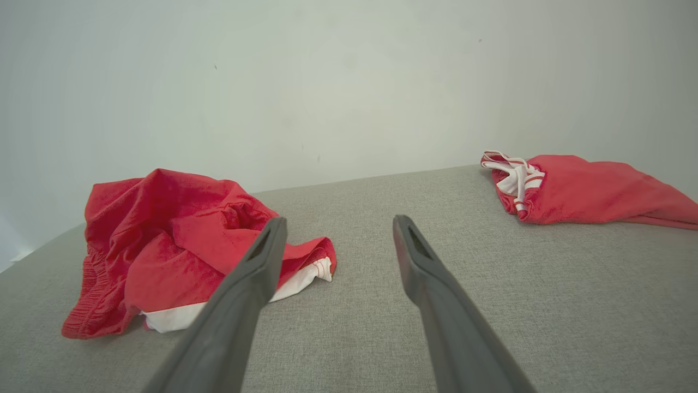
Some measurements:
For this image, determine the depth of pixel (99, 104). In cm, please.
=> Around 64.1 cm.
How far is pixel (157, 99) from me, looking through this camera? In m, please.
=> The camera is 0.629 m from pixel (157, 99).
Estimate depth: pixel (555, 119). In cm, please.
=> About 59.5 cm from the camera.
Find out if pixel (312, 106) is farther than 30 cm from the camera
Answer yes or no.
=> yes
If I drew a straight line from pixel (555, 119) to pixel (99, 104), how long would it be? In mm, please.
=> 1100 mm
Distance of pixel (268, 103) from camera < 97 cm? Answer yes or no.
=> yes
